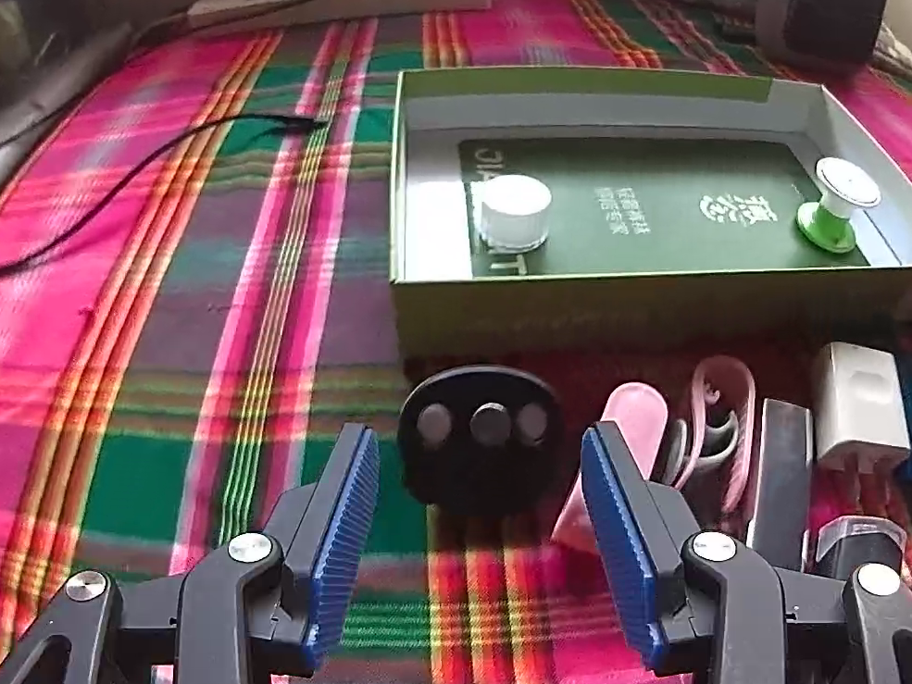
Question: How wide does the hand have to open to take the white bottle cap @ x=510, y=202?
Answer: 2.7 centimetres.

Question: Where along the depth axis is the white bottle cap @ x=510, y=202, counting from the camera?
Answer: 21.1 centimetres.

